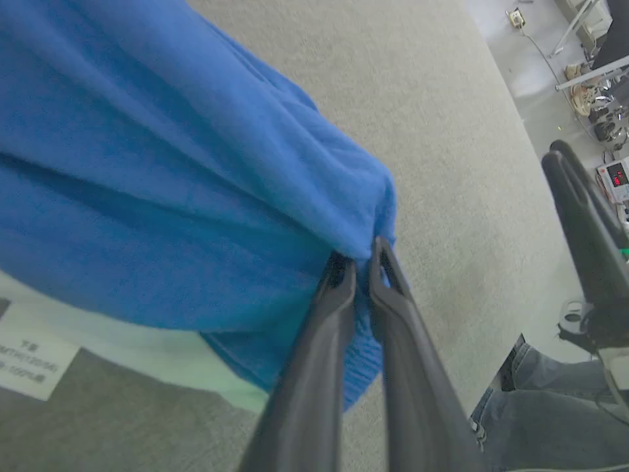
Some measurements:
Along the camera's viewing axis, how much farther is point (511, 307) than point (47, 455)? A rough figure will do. 8 in
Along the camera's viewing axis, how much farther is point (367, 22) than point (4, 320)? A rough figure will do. 6 in
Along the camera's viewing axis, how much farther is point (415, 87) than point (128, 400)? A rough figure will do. 6 in
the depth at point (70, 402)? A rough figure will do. 5 in
